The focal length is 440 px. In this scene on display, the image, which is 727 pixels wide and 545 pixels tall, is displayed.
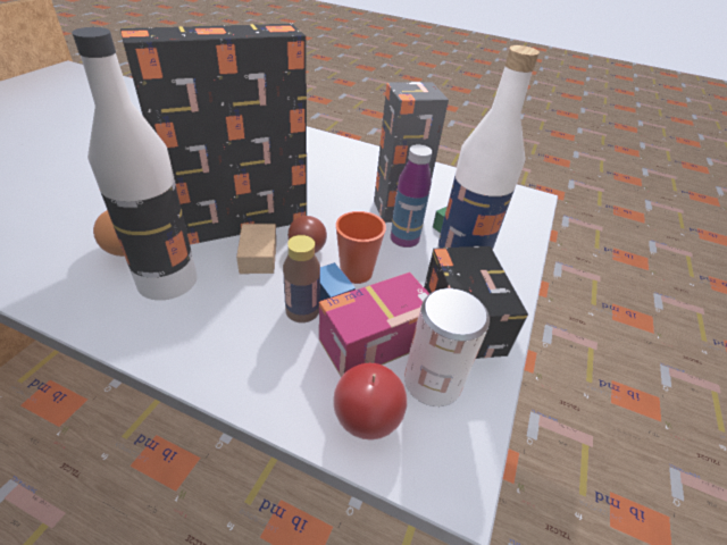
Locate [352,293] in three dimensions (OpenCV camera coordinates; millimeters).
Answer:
(-12, 24, 504)

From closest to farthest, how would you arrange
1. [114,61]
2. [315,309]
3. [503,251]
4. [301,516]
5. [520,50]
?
[114,61]
[520,50]
[315,309]
[503,251]
[301,516]

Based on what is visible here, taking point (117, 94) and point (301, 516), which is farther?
point (301, 516)

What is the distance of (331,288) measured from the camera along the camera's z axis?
54.2 cm

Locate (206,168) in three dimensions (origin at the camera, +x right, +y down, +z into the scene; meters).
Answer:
(-0.206, -0.136, 0.579)

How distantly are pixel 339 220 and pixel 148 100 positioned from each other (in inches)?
10.18

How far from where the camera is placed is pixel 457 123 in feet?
8.851

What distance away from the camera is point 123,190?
45.2cm

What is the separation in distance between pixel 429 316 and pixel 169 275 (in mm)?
328

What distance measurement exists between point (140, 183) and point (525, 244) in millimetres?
555

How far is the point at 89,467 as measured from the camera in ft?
3.476

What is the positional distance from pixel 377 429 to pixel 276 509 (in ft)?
2.505

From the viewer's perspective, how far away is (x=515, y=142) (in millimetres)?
496

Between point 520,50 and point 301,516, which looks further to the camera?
point 301,516

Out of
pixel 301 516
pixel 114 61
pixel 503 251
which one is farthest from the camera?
pixel 301 516

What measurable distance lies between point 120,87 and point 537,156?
2.415 metres

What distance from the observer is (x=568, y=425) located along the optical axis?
1244 millimetres

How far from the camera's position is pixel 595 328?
1.526 m

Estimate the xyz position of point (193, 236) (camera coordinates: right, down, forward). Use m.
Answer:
(-0.245, -0.052, 0.638)

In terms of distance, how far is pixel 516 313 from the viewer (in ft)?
1.594

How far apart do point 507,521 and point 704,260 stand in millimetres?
1515

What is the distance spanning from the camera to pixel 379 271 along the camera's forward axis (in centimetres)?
63.5
